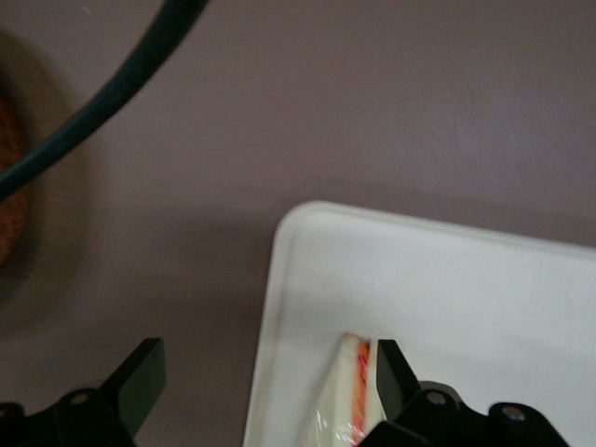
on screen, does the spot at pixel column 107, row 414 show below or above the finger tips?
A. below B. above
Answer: A
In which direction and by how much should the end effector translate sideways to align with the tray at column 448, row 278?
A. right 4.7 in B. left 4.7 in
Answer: A
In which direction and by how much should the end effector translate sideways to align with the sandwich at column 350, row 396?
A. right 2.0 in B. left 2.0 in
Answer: A
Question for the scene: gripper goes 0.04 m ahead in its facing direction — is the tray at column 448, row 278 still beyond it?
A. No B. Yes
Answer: B
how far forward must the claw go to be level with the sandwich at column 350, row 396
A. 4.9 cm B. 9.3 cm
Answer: B
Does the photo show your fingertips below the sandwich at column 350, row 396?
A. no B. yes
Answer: A
